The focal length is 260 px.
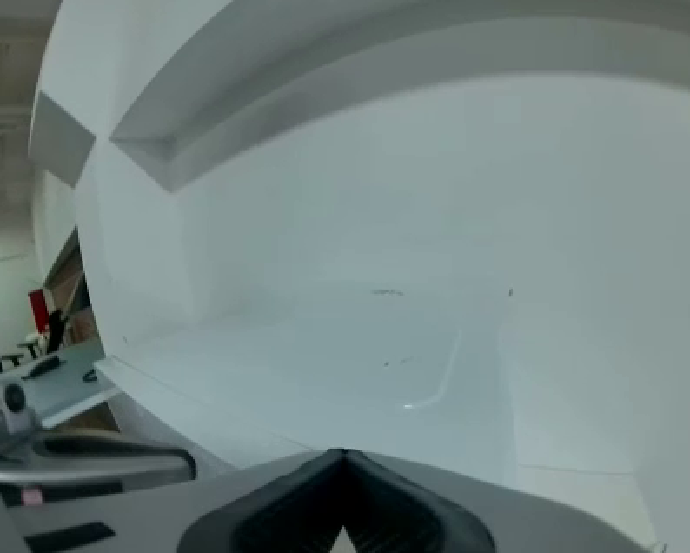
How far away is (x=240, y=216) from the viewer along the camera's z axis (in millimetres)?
516

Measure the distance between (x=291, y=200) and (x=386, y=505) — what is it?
1.479 feet

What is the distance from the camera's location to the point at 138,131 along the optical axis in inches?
20.52

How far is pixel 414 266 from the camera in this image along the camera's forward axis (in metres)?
0.37

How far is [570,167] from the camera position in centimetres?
25.4

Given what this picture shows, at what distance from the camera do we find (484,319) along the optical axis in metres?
0.33

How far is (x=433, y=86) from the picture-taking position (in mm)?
318

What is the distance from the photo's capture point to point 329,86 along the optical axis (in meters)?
0.39

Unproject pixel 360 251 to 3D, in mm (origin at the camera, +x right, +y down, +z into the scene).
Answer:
(24, -39, 404)

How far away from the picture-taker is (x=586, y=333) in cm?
26.1

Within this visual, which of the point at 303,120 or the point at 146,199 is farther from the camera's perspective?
the point at 146,199

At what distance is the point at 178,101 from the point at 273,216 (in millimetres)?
350

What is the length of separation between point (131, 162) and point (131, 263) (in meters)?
0.26

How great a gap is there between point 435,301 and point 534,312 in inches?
5.33

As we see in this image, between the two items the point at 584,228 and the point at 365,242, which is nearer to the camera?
the point at 584,228

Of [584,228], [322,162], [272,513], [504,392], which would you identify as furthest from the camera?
[322,162]

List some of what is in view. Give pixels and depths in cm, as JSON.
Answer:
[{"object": "microwave", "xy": [494, 221], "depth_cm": 31.0}]

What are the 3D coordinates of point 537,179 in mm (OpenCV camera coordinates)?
(235, -127, 277)
